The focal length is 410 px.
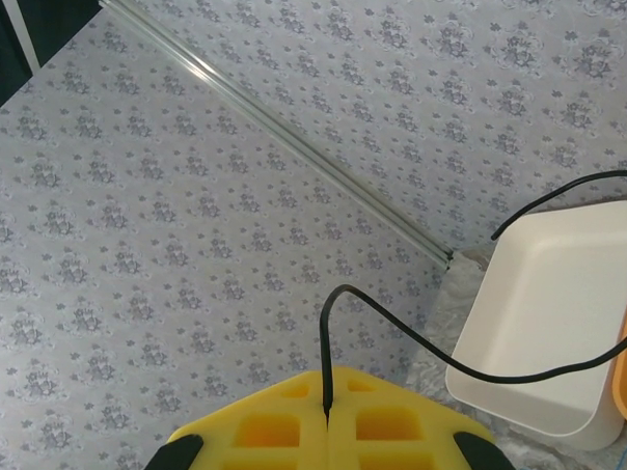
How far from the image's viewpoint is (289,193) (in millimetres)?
904

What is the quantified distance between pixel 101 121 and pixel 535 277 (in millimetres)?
860

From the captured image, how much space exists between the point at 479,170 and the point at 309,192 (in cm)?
36.5

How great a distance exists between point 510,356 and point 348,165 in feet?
1.686

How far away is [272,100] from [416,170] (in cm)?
33.6

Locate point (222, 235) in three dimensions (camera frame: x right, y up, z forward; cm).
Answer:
(-18.3, 0.0, 82.5)

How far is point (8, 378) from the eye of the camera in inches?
25.14

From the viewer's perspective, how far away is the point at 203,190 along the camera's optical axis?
0.823 metres

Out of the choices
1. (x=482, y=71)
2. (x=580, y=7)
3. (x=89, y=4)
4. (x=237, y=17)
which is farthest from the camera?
(x=89, y=4)

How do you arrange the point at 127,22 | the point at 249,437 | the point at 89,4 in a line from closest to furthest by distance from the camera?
the point at 249,437
the point at 127,22
the point at 89,4

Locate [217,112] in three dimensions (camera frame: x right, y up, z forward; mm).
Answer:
(-203, 259, 860)

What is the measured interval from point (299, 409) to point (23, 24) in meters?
3.555

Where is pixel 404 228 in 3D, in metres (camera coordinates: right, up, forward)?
(0.227, 0.016, 1.007)

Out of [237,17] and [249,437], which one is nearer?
[249,437]

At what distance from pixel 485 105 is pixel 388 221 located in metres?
0.426

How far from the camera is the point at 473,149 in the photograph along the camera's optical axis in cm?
70.4

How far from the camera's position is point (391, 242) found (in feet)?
3.290

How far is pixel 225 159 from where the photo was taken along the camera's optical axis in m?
0.853

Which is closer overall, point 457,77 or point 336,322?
point 457,77

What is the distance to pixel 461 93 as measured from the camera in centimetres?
61.6

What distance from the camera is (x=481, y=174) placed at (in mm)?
749

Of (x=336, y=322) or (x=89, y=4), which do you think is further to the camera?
(x=89, y=4)

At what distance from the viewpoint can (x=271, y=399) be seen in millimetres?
76
